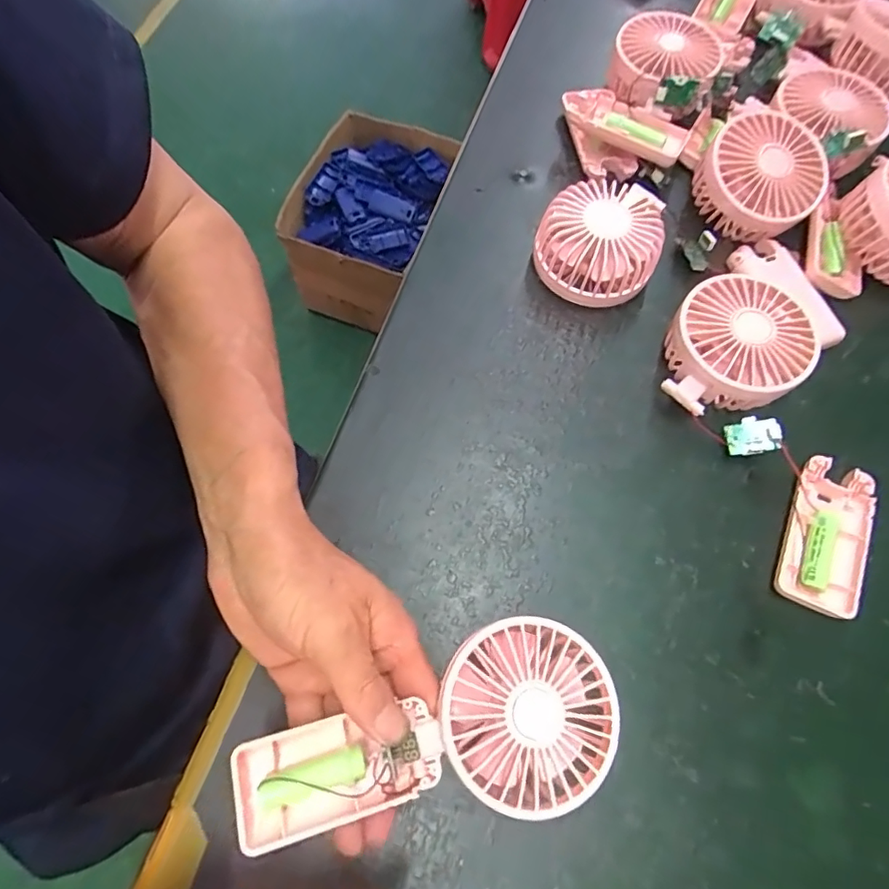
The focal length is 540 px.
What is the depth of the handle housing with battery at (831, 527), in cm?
33.4
